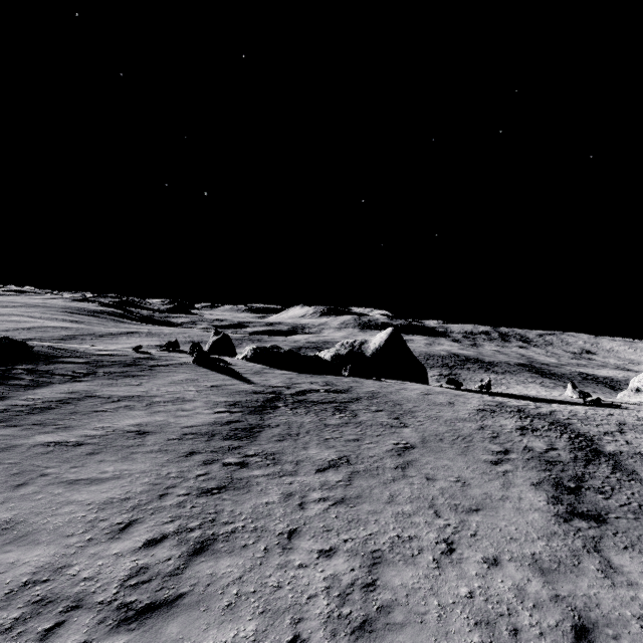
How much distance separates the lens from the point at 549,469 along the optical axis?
13.8m

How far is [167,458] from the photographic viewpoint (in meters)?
11.8

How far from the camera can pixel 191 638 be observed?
5492 mm

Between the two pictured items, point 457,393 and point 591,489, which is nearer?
point 591,489

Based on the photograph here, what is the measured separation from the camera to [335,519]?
29.8 ft

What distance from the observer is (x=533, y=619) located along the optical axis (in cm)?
642

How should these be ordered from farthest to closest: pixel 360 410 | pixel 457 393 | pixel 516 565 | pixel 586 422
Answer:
pixel 457 393, pixel 586 422, pixel 360 410, pixel 516 565

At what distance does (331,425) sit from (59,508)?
1112cm

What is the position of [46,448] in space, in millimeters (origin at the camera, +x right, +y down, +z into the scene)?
(-9949, 4602, 11641)

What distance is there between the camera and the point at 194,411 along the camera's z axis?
16828 mm

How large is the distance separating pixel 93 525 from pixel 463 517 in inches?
399

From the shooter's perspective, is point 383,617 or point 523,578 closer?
point 383,617

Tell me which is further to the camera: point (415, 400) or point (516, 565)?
point (415, 400)

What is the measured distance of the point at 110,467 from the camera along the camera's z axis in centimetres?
1080

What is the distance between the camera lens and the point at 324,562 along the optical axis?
747 centimetres

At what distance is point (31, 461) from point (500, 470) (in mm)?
17294

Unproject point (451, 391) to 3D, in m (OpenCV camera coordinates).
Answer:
(12.44, 6.68, 30.73)

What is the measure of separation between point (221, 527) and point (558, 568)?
8.46 m

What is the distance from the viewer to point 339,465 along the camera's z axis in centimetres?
1243

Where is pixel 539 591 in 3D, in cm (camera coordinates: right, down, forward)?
(483, 599, 714)

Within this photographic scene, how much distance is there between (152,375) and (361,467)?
55.2 feet

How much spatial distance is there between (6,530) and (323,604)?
7.61 metres

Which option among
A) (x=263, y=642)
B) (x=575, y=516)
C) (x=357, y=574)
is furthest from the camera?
(x=575, y=516)
